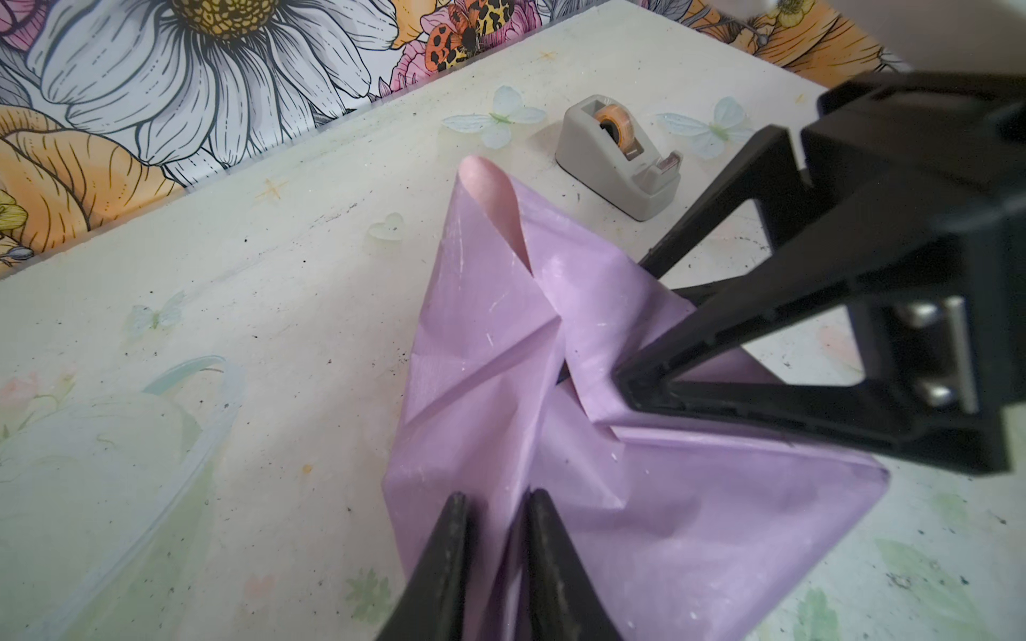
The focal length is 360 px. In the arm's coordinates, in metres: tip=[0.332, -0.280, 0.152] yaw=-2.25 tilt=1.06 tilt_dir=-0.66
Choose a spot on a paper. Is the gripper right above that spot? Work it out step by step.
Paper: at (500, 333)
Spot straight below the gripper: (497, 517)
Gap right in the image ≈ 0.002 m
Gap up in the image ≈ 0.042 m
Image right, in the arm's axes = (cos(yaw), sin(yaw)) = (cos(-2.25), sin(-2.25)) = (-0.628, -0.778)
Image up, in the arm's axes = (-sin(yaw), cos(yaw)) = (0.778, -0.628)
Move = gap right × image right + gap up × image up = 0.002 × (-0.628, -0.778) + 0.042 × (0.778, -0.628) = (0.031, -0.028) m
Goal = tip + move = (0.332, -0.280) + (0.031, -0.028) = (0.363, -0.308) m
Length of the move = √(0.031² + (-0.028)²) = 0.042 m
Lined up (within 0.02 m)? 0.042 ≥ 0.02, so no
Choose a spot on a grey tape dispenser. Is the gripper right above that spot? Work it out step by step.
Grey tape dispenser: at (616, 155)
Spot straight below the gripper: (497, 517)
Gap right in the image ≈ 0.104 m
Gap up in the image ≈ 0.274 m
Image right, in the arm's axes = (cos(yaw), sin(yaw)) = (cos(-2.25), sin(-2.25)) = (-0.628, -0.778)
Image up, in the arm's axes = (-sin(yaw), cos(yaw)) = (0.778, -0.628)
Move = gap right × image right + gap up × image up = 0.104 × (-0.628, -0.778) + 0.274 × (0.778, -0.628) = (0.148, -0.253) m
Goal = tip + move = (0.332, -0.280) + (0.148, -0.253) = (0.480, -0.533) m
Length of the move = √(0.148² + (-0.253)²) = 0.293 m
Lined up (within 0.02 m)? 0.293 ≥ 0.02, so no
